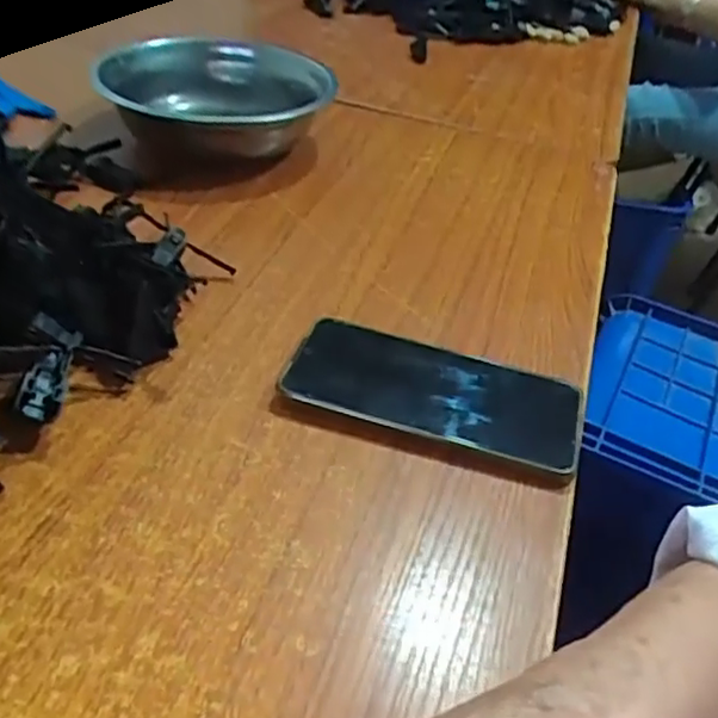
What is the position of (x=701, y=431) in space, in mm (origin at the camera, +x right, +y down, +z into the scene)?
(340, 72, 728)

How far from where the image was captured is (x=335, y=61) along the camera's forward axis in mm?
1017

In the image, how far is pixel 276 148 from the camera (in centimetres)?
63.5

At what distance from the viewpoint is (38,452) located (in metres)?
0.365

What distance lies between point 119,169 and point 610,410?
0.501 m

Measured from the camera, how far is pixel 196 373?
1.387ft

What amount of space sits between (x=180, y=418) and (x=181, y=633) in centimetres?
12.6

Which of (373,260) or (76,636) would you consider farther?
(373,260)

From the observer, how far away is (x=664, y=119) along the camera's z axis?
1170 mm

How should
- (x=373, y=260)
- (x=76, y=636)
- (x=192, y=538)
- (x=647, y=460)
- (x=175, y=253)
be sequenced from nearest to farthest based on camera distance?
(x=76, y=636) < (x=192, y=538) < (x=175, y=253) < (x=373, y=260) < (x=647, y=460)

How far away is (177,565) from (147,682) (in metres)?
0.052

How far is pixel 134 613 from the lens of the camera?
30.3 cm

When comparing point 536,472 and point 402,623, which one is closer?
point 402,623

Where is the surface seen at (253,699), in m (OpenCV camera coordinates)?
(-0.040, 0.130, 0.280)

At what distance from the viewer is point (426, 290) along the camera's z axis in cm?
50.1

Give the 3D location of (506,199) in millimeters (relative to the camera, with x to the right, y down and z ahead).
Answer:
(123, -133, 614)

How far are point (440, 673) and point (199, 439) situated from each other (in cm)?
16.6

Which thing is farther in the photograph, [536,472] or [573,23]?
[573,23]

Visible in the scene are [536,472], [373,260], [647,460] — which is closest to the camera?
[536,472]

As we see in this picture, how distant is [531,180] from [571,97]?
0.244 metres

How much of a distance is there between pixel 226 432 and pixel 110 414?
0.063 meters

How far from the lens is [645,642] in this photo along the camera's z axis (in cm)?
19.5

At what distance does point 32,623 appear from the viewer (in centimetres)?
29.4
